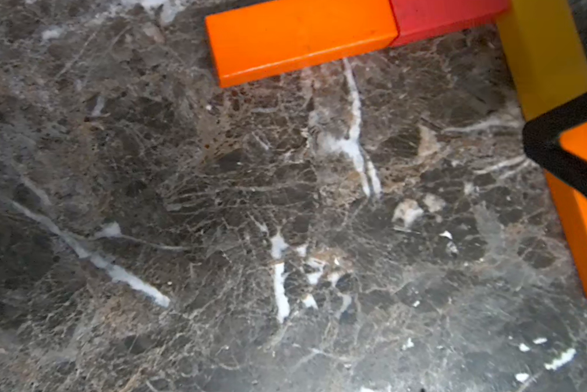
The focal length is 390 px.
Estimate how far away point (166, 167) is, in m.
0.188
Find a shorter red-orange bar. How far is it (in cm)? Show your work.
Pixel: (286, 34)
Opposite edges: (212, 53), (391, 8)
Size in pixels = √((391 − 212)² + (53 − 8)²) = 185 px
Actual size ≈ 8.9 cm
Distance = focal length × actual size ÷ size in pixels = 390 × 8.9 ÷ 185 = 18.8 cm
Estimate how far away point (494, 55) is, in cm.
20.7
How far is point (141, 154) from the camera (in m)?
0.188
